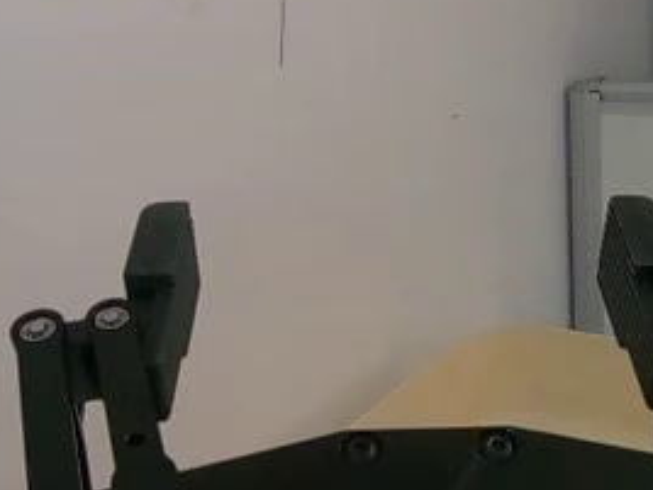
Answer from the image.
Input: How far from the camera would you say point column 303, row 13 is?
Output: about 0.613 m
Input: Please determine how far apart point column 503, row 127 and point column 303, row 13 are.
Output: about 0.293 m
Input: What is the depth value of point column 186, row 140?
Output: about 0.549 m
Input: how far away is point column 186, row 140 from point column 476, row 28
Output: about 0.338 m
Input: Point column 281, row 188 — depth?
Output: about 0.621 m
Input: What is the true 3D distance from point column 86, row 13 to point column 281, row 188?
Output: about 0.184 m
